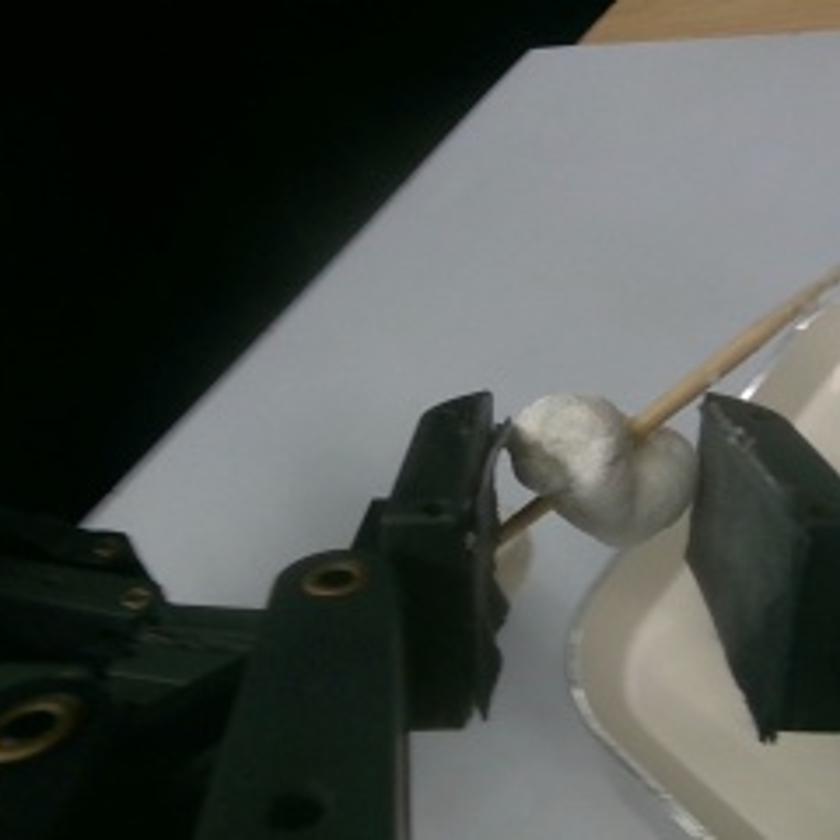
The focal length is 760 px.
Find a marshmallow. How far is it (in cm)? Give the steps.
Pixel: (617, 481)
Endpoints: (511, 423), (683, 509)
Apparent span = sqrt((683 - 511)^2 + (509 - 423)^2) = 192 px
Real span ≈ 2.5 cm
Depth = focal length * real span / apparent span = 760 * 2.5 / 192 = 9.9 cm
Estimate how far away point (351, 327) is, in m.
0.40
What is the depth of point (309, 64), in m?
0.84
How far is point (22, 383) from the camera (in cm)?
79.9
